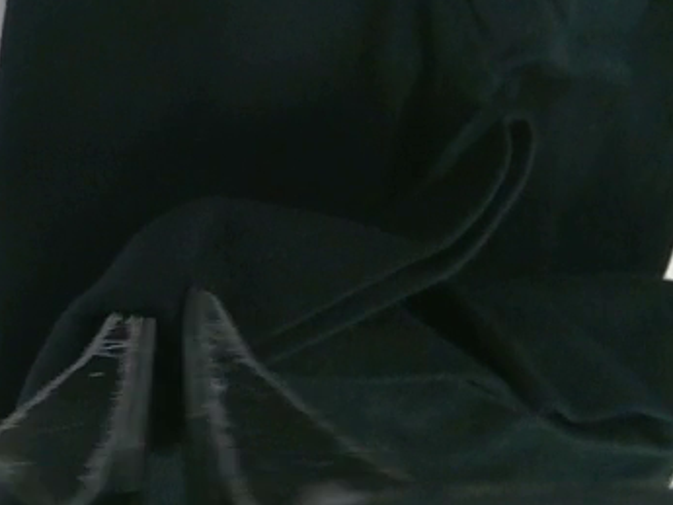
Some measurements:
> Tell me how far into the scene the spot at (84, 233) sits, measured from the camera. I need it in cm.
From where the picture was taken, the spot at (84, 233) is about 17.8 centimetres away.
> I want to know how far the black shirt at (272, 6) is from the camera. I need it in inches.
The black shirt at (272, 6) has a depth from the camera of 7.2 inches.
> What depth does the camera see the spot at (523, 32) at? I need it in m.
Looking through the camera, the spot at (523, 32) is about 0.218 metres away.
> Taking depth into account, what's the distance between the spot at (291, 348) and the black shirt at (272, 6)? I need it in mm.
As the crow flies, the spot at (291, 348) to the black shirt at (272, 6) is 75 millimetres.
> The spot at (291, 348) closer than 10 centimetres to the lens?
No.
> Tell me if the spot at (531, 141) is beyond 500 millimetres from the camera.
No.
